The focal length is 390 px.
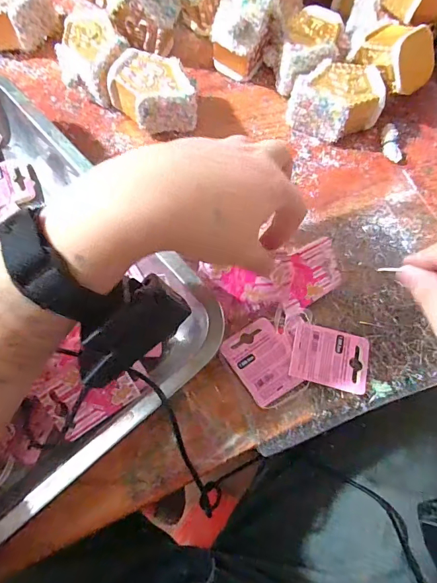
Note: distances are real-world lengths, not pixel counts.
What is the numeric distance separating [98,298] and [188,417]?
0.139 m

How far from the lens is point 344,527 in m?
0.373

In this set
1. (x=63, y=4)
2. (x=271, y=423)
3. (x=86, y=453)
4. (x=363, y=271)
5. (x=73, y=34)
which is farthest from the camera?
(x=63, y=4)

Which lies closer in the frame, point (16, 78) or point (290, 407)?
point (290, 407)

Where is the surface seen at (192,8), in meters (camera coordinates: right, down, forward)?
(-0.028, -0.304, 0.424)

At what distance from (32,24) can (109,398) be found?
0.404 metres

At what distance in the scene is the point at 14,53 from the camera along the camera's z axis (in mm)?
433

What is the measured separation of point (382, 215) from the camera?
0.371m

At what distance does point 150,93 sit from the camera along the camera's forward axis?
359 mm

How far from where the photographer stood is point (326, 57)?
38.7cm

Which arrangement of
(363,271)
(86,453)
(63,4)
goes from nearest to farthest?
(86,453)
(363,271)
(63,4)

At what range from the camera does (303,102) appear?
376mm

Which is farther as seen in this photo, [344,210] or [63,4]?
[63,4]

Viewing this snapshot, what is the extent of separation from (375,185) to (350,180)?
0.024 metres

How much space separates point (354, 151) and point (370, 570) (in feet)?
1.296

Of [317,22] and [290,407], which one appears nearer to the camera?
[290,407]

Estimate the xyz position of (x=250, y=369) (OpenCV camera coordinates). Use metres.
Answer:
(0.024, 0.060, 0.305)

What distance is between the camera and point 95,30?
394 millimetres

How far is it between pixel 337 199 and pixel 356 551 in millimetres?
329

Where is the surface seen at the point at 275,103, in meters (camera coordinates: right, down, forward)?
(0.061, -0.201, 0.424)

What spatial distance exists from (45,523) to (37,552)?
0.016 meters

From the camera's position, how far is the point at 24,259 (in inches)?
6.99

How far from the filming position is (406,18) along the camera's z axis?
387 mm
